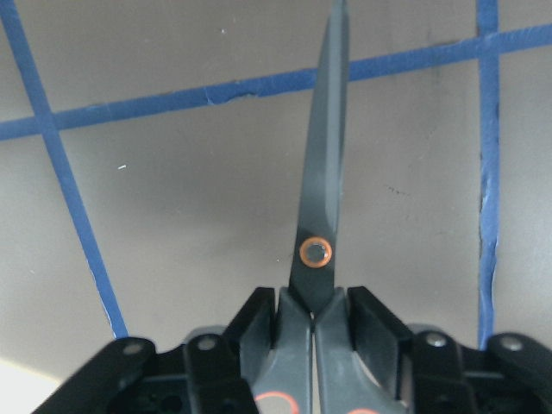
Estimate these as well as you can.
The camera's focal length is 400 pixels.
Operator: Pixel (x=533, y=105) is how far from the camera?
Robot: 0.213 meters
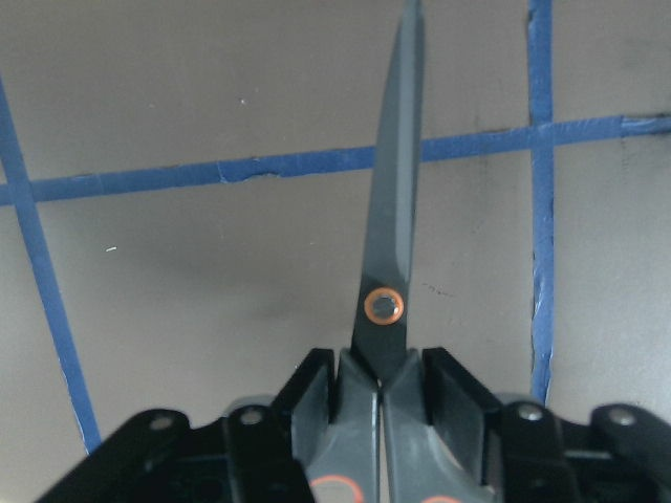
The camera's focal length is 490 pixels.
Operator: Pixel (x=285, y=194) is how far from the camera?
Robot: 0.227 meters
